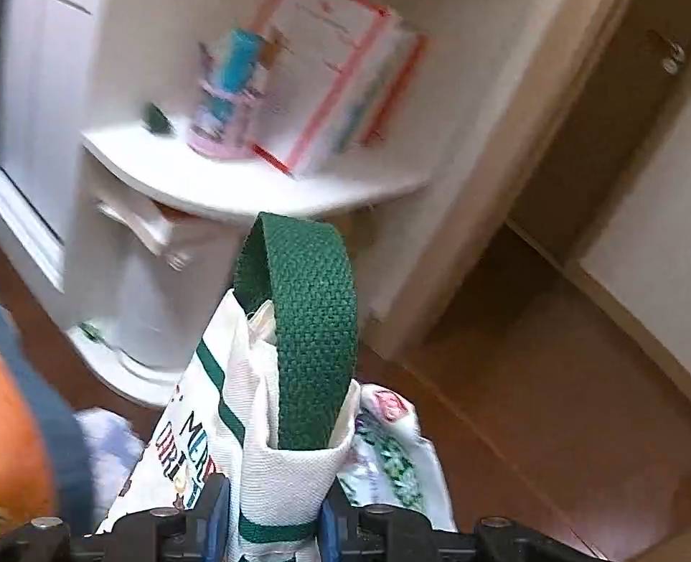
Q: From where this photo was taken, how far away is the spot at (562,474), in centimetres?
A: 118.5
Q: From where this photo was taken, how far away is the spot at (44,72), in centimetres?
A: 81.5
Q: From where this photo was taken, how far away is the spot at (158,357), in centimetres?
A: 92.5
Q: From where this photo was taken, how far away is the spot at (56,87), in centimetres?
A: 80.0
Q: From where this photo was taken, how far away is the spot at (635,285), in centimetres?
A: 188.8
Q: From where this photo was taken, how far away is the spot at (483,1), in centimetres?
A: 81.2
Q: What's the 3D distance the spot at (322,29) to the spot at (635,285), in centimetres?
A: 167.1
